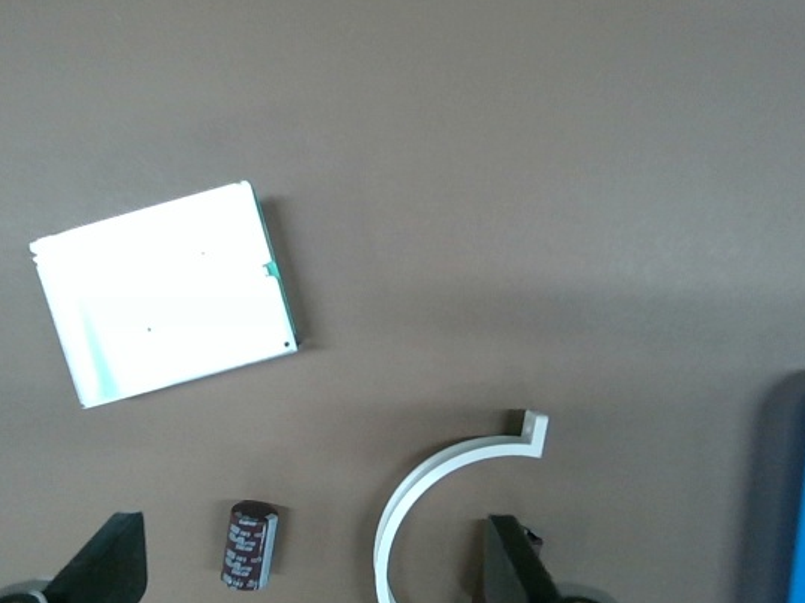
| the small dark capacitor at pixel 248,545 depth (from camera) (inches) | 13.9 |
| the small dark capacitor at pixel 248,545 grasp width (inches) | 1.2 |
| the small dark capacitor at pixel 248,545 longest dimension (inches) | 2.0 |
